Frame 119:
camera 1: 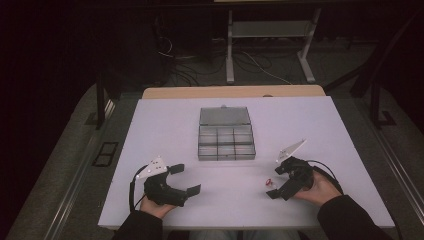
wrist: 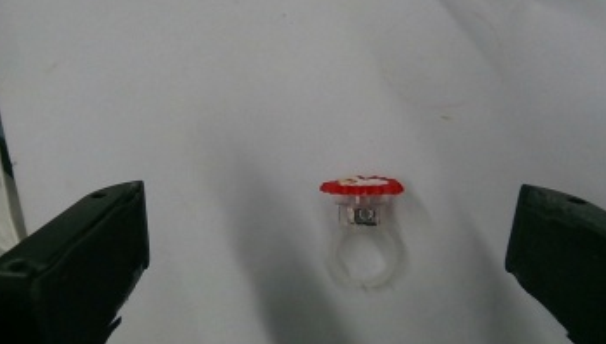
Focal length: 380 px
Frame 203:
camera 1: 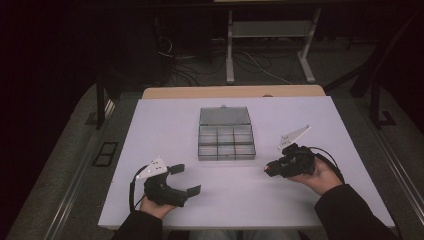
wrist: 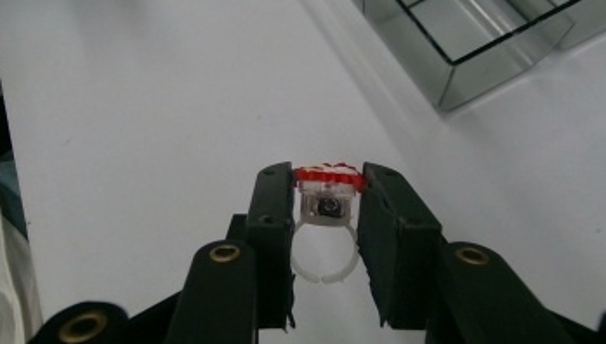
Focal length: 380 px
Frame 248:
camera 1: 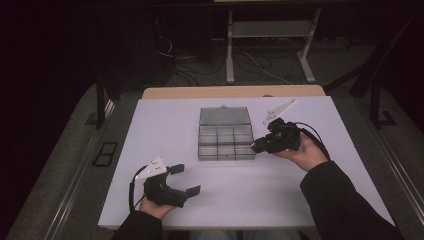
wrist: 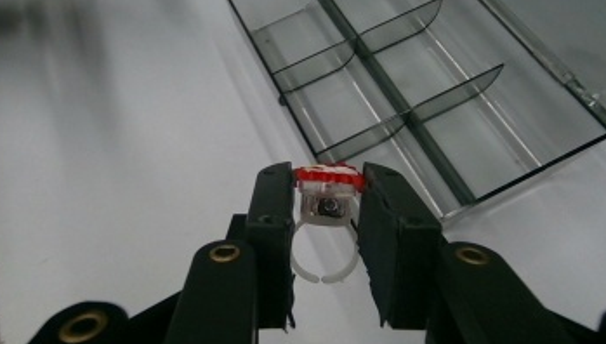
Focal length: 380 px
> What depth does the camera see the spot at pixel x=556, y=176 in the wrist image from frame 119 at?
~11.3 centimeters
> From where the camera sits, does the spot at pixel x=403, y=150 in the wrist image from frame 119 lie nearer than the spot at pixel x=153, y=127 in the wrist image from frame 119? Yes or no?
yes
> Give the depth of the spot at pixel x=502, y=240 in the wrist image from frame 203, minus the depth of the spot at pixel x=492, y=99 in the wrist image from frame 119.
3.1 centimeters
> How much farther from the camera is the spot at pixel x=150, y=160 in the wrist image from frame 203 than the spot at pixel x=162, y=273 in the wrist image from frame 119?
5.8 centimeters
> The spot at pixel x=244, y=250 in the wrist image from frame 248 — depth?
~6.8 centimeters
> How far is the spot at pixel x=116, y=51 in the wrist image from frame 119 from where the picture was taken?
~16.0 centimeters
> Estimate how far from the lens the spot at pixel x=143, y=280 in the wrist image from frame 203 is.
~16.9 centimeters
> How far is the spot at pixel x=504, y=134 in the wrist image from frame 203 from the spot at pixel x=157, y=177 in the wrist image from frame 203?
~16.2 centimeters
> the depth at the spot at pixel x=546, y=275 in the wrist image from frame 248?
~19.2 centimeters
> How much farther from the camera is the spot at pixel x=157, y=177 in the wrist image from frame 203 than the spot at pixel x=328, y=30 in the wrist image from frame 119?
4.4 centimeters
